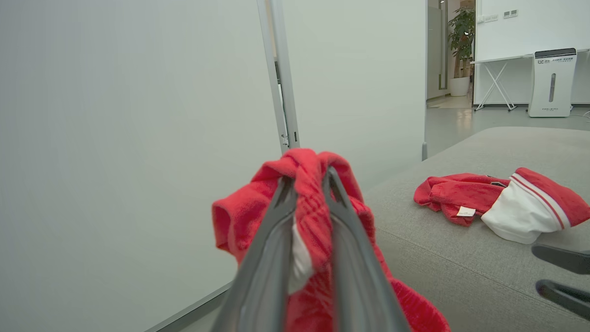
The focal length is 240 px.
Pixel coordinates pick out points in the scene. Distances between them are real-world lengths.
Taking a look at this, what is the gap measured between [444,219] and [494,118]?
9.820 ft

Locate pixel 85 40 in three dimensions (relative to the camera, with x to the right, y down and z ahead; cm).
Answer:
(-43.5, -26.1, 48.4)

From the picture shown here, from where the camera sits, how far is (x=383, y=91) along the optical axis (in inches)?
43.20

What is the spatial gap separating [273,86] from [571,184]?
0.80 m

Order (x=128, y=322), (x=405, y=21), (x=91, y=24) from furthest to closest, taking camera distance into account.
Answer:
(x=405, y=21), (x=128, y=322), (x=91, y=24)

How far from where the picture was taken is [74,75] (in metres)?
0.48

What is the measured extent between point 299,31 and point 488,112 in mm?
3253

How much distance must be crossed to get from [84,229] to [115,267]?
119mm

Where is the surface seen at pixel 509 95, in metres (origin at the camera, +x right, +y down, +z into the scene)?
(2.689, -0.889, 2.822)

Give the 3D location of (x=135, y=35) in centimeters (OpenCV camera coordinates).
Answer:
(-36.2, -29.6, 53.5)

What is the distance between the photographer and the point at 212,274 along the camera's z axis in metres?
0.75

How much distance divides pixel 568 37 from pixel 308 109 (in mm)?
3257

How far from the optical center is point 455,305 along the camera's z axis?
382 millimetres

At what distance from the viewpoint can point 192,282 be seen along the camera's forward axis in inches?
28.05

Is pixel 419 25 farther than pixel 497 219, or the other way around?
pixel 419 25

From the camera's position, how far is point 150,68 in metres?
0.57

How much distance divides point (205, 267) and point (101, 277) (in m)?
0.25

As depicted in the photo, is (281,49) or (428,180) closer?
(428,180)

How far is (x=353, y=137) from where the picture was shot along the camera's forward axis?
1.03 m

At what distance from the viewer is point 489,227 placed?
1.343ft

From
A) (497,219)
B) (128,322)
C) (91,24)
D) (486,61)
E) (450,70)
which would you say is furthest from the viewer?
(450,70)

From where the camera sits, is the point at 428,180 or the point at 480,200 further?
the point at 428,180

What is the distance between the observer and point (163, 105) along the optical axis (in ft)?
1.96
